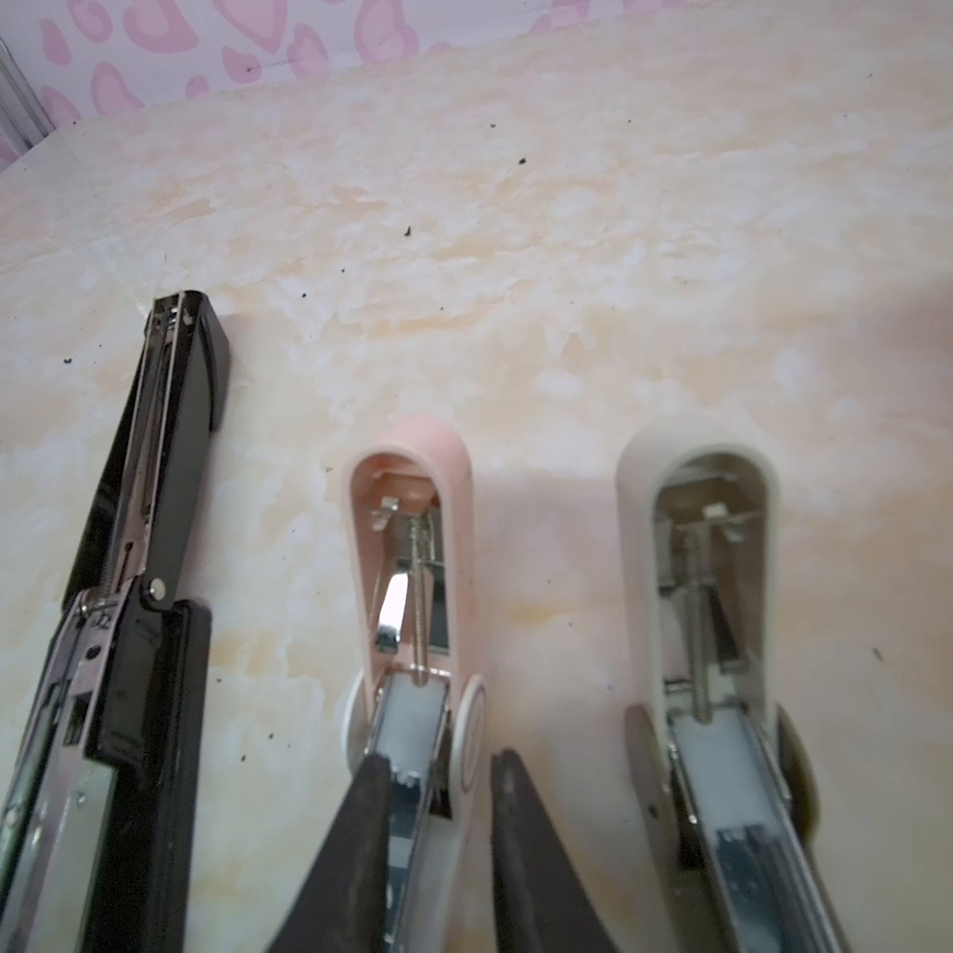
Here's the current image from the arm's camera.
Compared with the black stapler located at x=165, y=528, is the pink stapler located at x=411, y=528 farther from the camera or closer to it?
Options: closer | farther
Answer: closer
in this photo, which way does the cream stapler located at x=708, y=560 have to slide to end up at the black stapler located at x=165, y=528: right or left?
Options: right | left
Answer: left
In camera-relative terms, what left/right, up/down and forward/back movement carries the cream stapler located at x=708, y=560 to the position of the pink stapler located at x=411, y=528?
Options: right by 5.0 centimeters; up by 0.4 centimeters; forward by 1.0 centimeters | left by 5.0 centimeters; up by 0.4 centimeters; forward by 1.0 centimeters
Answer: left by 5.0 centimeters; up by 0.4 centimeters; forward by 1.0 centimeters
